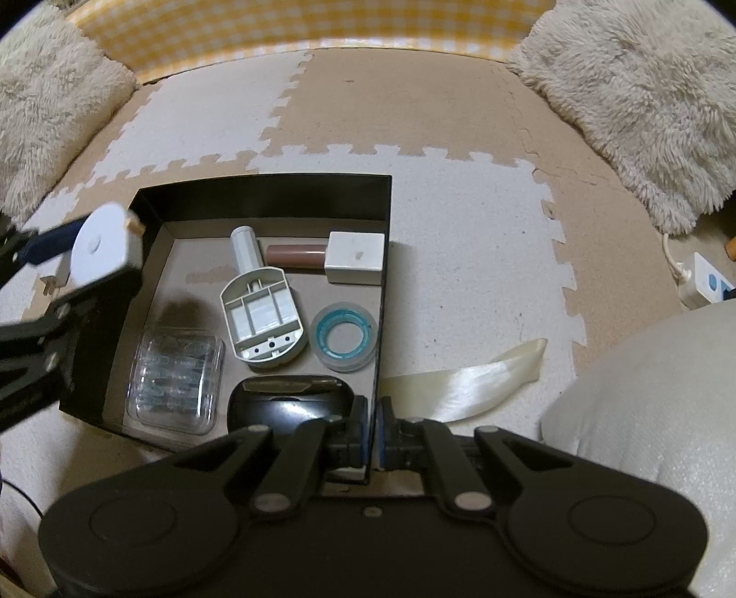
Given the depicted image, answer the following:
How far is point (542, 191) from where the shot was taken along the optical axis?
285 mm

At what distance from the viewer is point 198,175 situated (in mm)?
301

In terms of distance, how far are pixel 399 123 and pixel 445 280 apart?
199 mm

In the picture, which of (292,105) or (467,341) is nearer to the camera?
(467,341)

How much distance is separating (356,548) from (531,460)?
47mm

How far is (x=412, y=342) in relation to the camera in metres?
0.227

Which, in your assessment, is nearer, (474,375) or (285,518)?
(285,518)

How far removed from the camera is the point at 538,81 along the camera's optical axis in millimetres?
349

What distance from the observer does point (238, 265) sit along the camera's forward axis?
23.0 cm

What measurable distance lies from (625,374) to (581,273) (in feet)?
0.416

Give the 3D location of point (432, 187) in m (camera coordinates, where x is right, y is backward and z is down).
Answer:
(0.050, -0.283, -0.115)

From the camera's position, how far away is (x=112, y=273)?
13.4 cm

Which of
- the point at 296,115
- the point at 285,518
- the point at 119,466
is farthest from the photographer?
the point at 296,115

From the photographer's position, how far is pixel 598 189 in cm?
29.1

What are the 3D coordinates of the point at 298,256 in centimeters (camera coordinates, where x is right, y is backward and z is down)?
(-5.4, -23.1, -4.3)

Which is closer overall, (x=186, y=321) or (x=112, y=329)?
(x=112, y=329)

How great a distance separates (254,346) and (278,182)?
0.109 metres

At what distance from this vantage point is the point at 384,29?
1.272ft

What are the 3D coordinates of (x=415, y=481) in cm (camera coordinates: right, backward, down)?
(2.3, -18.3, 9.5)

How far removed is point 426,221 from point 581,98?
0.909 feet

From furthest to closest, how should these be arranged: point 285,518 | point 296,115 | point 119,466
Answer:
point 296,115
point 119,466
point 285,518

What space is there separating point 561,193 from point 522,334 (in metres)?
0.165

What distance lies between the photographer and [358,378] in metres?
0.214
